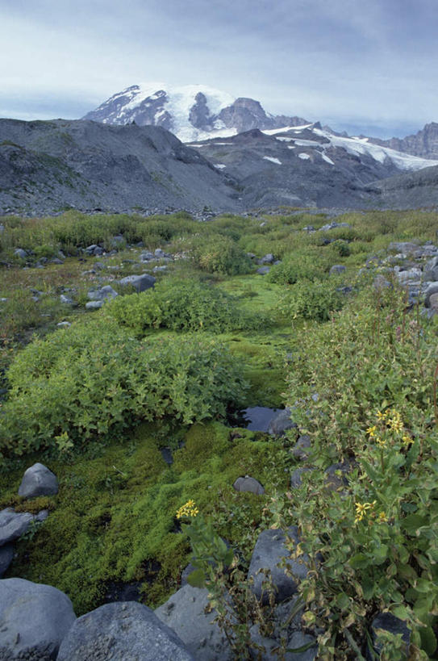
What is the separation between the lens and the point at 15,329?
8094 mm

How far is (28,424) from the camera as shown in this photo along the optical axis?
429 cm

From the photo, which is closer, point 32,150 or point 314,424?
point 314,424

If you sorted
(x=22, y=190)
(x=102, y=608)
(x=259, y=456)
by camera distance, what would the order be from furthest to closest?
(x=22, y=190) → (x=259, y=456) → (x=102, y=608)

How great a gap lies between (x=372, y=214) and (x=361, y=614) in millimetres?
28293

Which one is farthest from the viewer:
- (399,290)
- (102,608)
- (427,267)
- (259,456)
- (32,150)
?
(32,150)

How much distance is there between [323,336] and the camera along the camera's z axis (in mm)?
5906

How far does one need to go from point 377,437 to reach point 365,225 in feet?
63.0

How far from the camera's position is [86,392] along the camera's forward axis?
183 inches

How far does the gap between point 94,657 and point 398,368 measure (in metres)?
3.33

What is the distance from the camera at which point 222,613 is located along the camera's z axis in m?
2.08

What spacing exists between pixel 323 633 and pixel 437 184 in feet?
294

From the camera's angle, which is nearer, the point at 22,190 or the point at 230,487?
the point at 230,487

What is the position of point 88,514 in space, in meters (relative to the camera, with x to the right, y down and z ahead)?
(-1.22, 1.72, 3.64)

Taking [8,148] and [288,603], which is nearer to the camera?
[288,603]

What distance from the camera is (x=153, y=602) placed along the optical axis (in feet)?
9.50

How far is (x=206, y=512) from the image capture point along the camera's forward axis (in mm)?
3574

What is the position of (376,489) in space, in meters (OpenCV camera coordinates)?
(0.89, 0.90, 2.20)

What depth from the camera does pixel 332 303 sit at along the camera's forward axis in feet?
28.6

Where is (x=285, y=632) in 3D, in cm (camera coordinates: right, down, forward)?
(38, 173, 223)

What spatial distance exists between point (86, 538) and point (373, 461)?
2.50 m

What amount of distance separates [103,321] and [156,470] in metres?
3.76

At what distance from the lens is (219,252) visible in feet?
45.6
